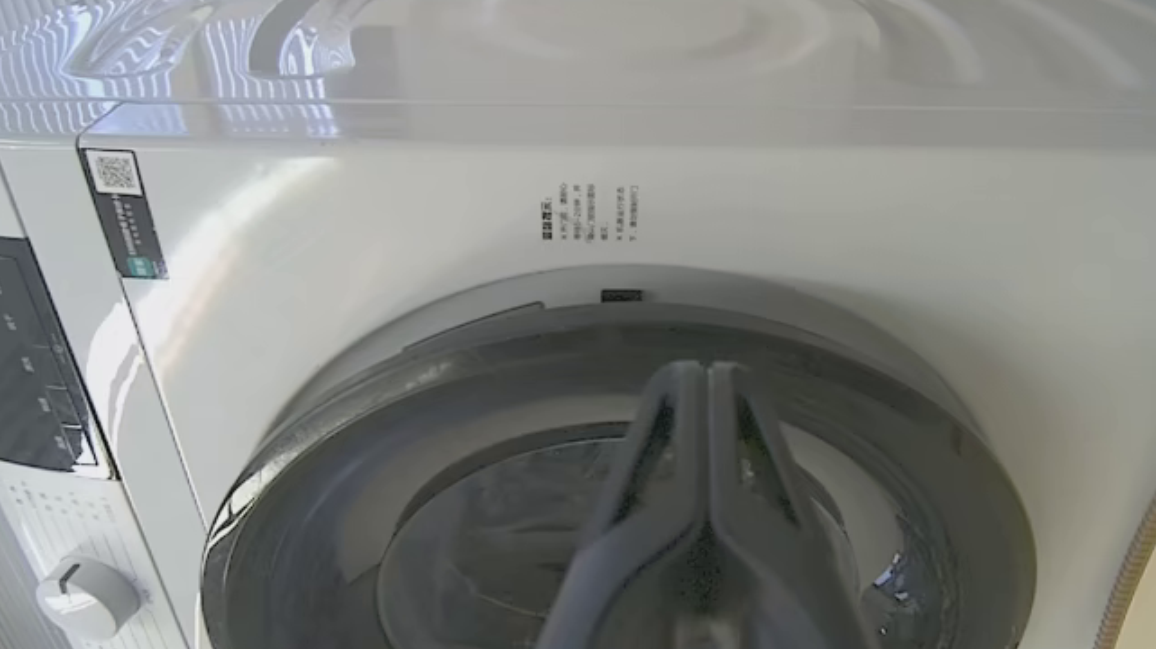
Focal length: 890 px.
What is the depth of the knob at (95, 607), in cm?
51.6
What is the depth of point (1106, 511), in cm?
51.4
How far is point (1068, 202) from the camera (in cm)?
40.6
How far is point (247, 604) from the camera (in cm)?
45.0
